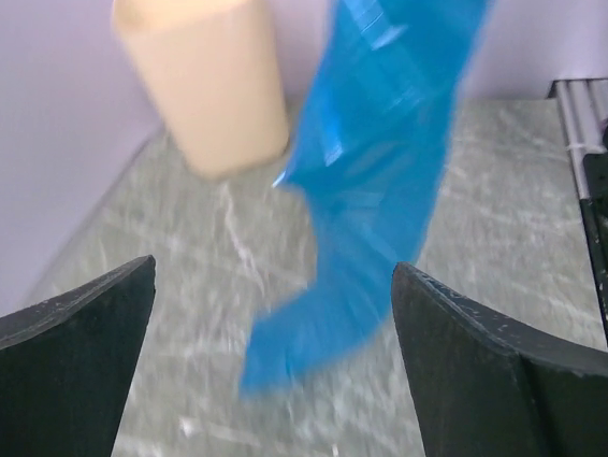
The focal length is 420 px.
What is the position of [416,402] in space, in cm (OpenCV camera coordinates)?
(3.2, 5.0, 12.2)

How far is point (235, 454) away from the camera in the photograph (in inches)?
16.98

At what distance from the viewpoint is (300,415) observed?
44.6 centimetres

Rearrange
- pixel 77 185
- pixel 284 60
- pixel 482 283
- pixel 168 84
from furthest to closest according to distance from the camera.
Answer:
1. pixel 284 60
2. pixel 77 185
3. pixel 168 84
4. pixel 482 283

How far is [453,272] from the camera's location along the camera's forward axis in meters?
0.525

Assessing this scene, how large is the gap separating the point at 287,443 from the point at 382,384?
0.383 feet

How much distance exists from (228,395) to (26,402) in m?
0.424

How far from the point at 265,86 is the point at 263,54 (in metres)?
0.049

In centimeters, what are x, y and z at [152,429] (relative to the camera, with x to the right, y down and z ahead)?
(-16.8, 22.2, 46.0)

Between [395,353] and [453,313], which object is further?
[395,353]

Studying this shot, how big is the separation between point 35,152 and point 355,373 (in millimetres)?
543

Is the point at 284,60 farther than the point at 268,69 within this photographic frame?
Yes

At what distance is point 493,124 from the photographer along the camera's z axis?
68.4 centimetres

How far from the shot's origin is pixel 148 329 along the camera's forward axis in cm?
54.1

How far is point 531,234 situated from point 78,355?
0.561 m

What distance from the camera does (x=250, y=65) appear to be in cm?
56.6

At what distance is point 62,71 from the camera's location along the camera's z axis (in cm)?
62.3

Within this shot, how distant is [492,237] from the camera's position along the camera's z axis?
54.9 cm

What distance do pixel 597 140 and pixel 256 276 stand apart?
0.533 m

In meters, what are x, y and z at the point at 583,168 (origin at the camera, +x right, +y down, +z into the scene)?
(0.388, -0.084, 0.591)

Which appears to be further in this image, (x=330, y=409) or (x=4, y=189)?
(x=4, y=189)

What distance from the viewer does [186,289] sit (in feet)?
1.874

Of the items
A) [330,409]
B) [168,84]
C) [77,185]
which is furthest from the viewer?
[77,185]
